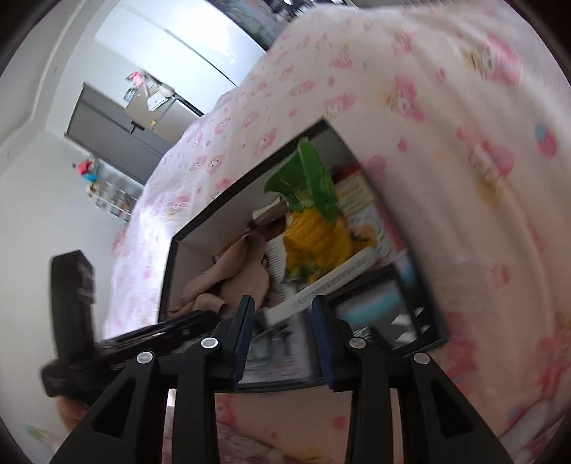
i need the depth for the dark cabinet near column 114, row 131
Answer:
182.8 centimetres
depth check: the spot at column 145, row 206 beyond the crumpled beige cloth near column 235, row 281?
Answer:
yes
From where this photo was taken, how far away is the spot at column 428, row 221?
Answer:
18.5 centimetres
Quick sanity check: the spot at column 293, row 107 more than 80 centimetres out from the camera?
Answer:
no
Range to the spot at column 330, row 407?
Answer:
18.2 centimetres
